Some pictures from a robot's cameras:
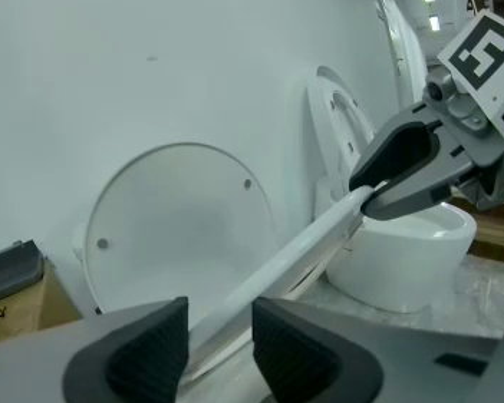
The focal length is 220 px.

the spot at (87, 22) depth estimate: 324 millimetres
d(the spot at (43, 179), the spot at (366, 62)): 2019 millimetres
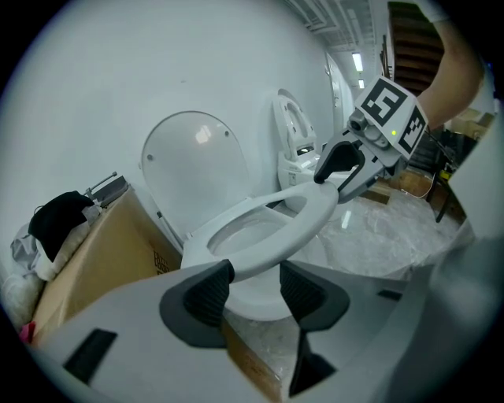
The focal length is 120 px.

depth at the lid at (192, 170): 365 millimetres
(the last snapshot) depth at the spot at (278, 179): 1099 millimetres
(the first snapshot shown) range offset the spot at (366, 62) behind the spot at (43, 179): 1092 millimetres
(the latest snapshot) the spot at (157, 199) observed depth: 308 millimetres
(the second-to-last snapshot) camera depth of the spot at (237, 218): 410 millimetres
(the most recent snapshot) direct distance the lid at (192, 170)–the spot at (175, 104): 402 millimetres
